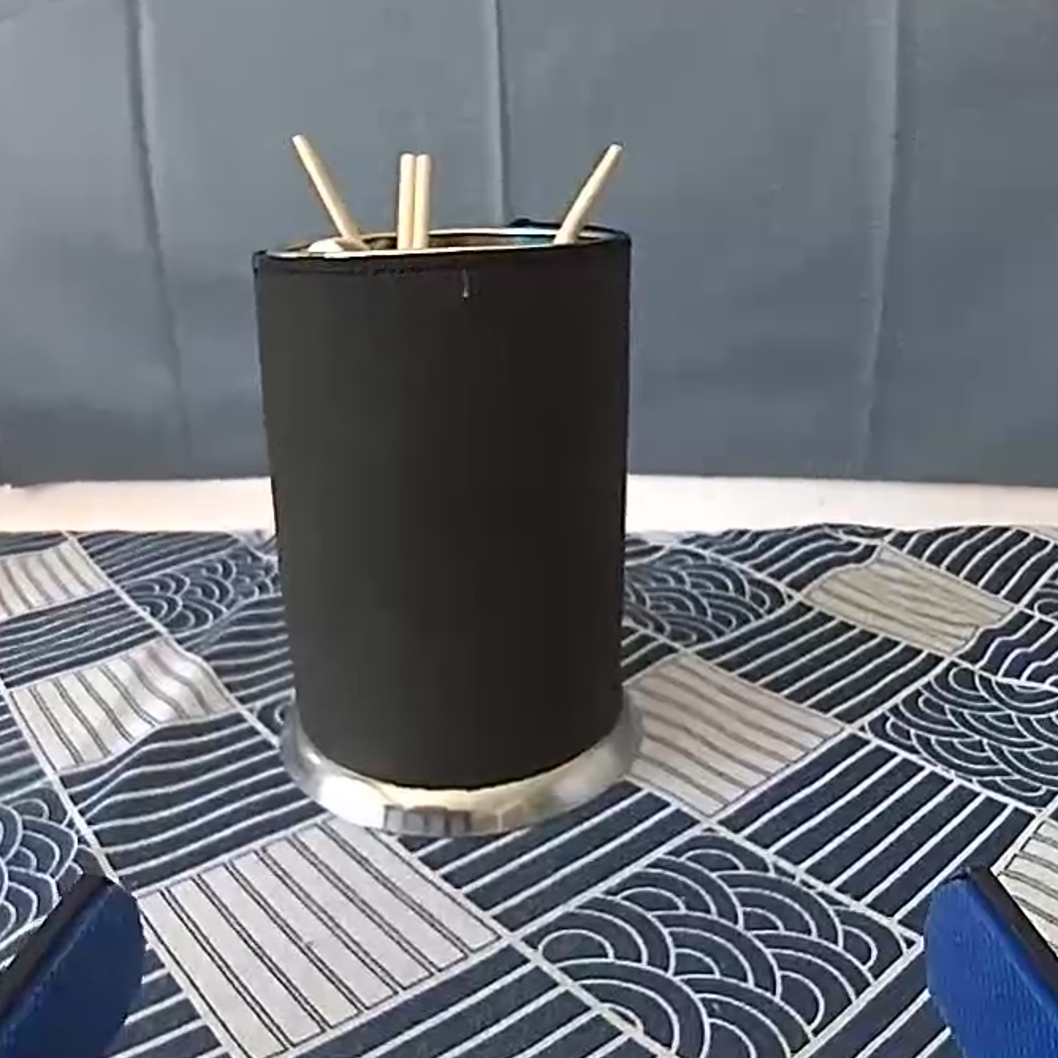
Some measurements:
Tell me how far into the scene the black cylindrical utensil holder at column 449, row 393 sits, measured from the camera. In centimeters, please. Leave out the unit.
23.1
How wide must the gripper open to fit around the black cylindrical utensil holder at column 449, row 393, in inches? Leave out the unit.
3.8
